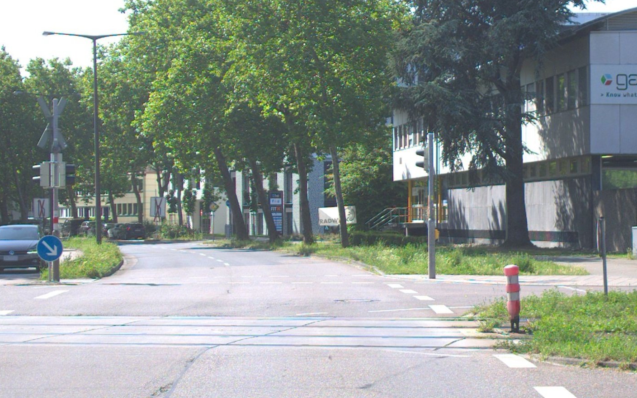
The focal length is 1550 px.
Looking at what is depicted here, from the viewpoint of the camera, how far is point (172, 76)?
3104 inches

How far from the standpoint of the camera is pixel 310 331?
785 inches

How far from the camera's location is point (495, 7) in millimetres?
60796

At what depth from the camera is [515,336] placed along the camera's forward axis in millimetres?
18828

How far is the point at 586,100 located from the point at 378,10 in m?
11.8

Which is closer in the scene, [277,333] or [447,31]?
[277,333]

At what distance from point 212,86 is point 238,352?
53.4m

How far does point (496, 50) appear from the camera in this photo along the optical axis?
59.2m

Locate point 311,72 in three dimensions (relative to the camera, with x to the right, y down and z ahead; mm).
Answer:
(-275, -4648, 57591)

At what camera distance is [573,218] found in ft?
214

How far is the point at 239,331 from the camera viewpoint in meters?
20.0

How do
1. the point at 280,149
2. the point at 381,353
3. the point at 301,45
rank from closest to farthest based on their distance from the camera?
1. the point at 381,353
2. the point at 301,45
3. the point at 280,149

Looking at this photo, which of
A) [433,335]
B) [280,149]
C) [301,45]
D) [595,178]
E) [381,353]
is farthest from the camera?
[280,149]

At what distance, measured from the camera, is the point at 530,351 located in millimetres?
15989

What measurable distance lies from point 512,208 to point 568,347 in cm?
5993

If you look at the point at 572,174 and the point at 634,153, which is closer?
the point at 634,153

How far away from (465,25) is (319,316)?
121ft

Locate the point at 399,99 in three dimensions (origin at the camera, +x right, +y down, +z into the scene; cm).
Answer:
(318, -390, 6081)

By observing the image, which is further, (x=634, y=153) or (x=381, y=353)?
(x=634, y=153)

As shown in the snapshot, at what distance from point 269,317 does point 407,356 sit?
23.6 ft

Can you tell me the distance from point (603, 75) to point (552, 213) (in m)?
10.3

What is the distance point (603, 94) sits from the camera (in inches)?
2339

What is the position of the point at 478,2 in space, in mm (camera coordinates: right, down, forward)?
(6252, -7652, 60523)
